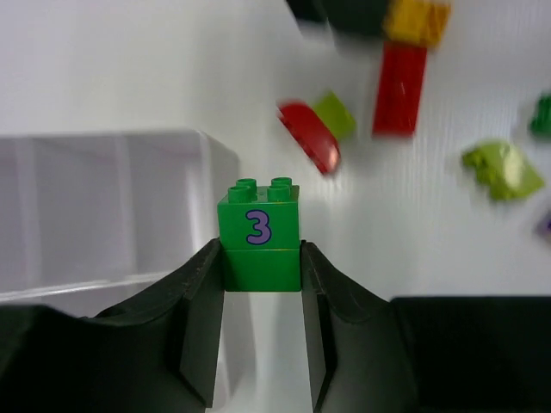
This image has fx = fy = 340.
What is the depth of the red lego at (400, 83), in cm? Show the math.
True size: about 6.9 cm
Opposite edges: (393, 134), (406, 45)
Size in pixels = sqrt((406 - 393)^2 + (134 - 45)^2) = 90 px
Depth = focal length * true size / size in pixels = 340 * 6.9 / 90 = 26.1 cm
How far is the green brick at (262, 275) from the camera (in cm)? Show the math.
True size: about 1.8 cm
Opposite edges: (262, 249), (262, 291)
Size in pixels = 291 - 249 = 42 px
Depth = focal length * true size / size in pixels = 340 * 1.8 / 42 = 14.6 cm
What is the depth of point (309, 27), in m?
0.151
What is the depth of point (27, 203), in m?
0.245
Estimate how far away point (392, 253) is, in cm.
26.9
